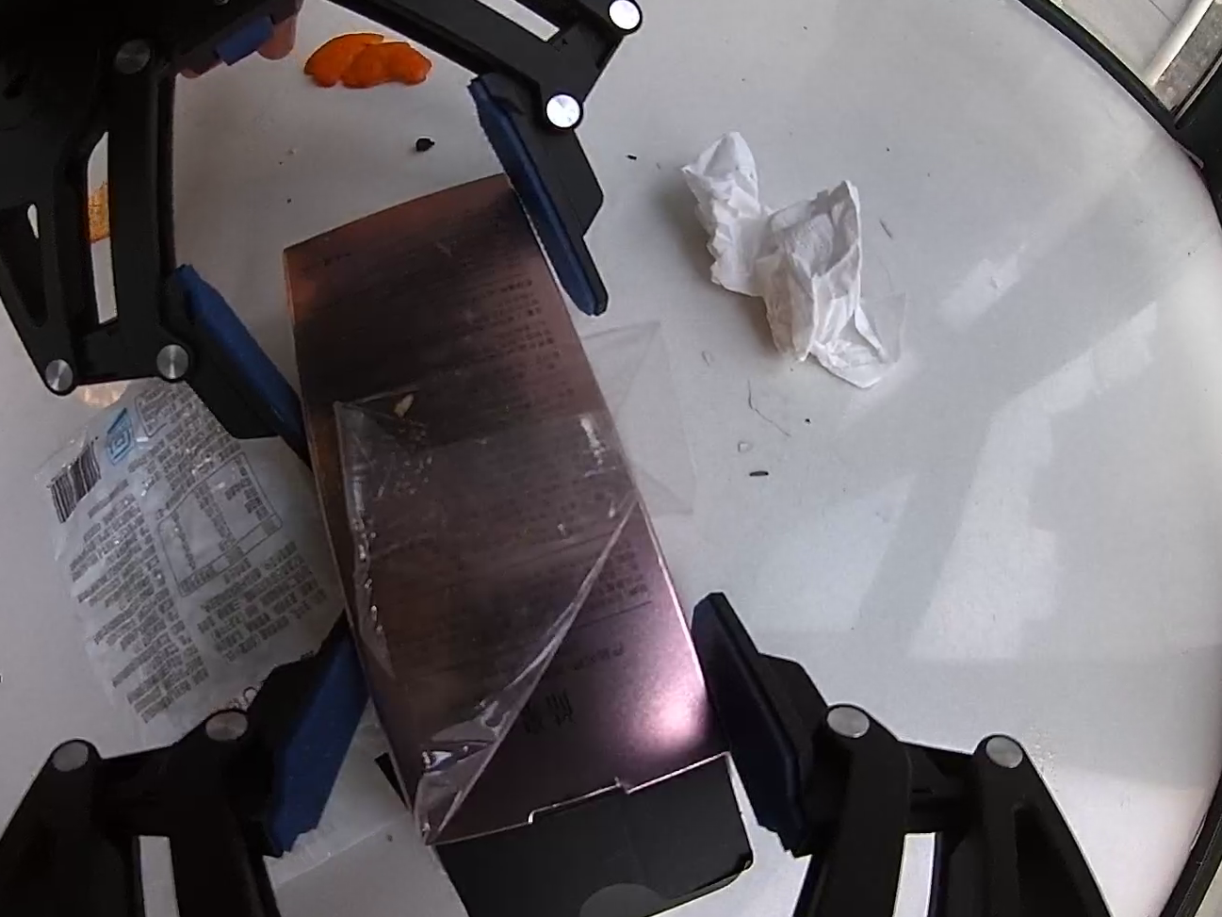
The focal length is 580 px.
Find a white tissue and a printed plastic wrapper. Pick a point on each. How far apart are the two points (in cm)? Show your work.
White tissue: at (799, 255), depth ≈ 11.7 cm
Printed plastic wrapper: at (484, 541), depth ≈ 10.0 cm
Gap across the image ≈ 9.3 cm
Depth gap = 11.7 - 10.0 = 1.7 cm
Distance = √(gap across the image² + depth gap²) = √(9.3² + 1.7²) = 9.5 cm
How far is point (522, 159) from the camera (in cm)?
10.4
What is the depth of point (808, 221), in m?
0.113
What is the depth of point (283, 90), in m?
0.189
